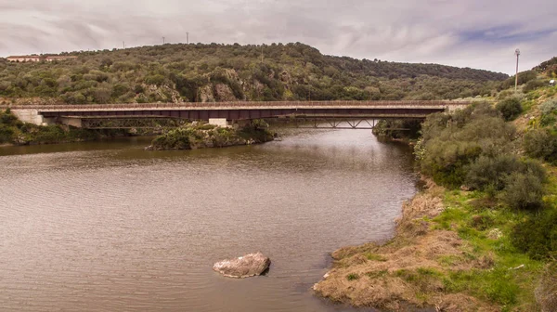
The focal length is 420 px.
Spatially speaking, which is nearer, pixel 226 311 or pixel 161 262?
pixel 226 311

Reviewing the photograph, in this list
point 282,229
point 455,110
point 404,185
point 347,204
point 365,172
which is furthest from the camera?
point 455,110

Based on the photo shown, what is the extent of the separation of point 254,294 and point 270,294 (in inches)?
31.3

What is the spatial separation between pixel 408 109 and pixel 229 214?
54.7 m

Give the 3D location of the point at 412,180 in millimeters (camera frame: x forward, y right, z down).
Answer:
(48219, 15421, 2828)

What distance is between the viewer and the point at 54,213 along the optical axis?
3562cm

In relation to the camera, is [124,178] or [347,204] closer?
[347,204]

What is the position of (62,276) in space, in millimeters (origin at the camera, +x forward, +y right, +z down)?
(23812, -12254, 6825)

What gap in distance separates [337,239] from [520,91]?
62487 millimetres

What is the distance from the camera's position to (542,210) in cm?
2673

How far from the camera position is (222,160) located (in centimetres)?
6556

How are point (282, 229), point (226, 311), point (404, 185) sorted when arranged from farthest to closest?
point (404, 185) → point (282, 229) → point (226, 311)

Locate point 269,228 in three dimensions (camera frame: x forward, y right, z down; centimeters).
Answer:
(3075, -65, 534)

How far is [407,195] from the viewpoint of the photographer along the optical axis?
4103 centimetres

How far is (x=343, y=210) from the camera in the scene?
35.6 m

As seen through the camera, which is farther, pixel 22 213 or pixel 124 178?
pixel 124 178

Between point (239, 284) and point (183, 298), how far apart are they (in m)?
2.98

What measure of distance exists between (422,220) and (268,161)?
121 feet

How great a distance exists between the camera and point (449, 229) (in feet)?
88.1

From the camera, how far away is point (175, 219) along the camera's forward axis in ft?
111

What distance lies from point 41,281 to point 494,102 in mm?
69291

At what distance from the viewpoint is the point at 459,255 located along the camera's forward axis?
22.5m

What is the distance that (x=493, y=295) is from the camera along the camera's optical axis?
18.5 metres
